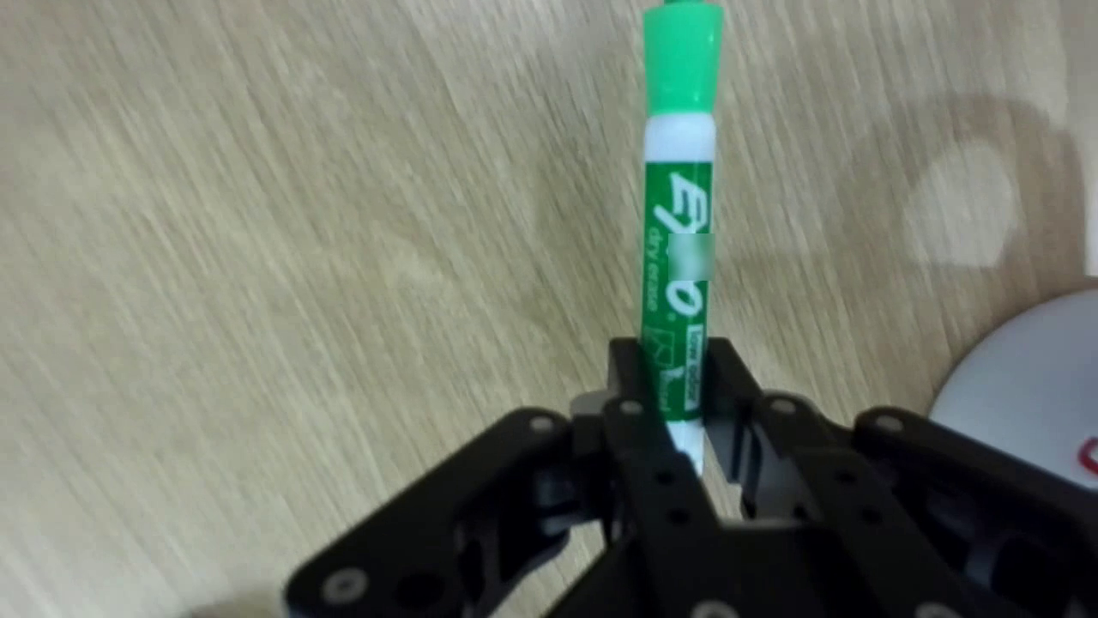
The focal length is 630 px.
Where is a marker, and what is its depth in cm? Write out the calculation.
Pixel: (680, 286)
Edges: (643, 236), (711, 237)
Apparent size = sqrt((711 - 643)^2 + (237 - 236)^2) = 68 px
Actual size: about 1.6 cm
Depth = focal length * actual size / apparent size = 630 * 1.6 / 68 = 14.8 cm
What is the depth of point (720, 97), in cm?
17.1
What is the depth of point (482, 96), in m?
0.168
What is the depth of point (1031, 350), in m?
0.176
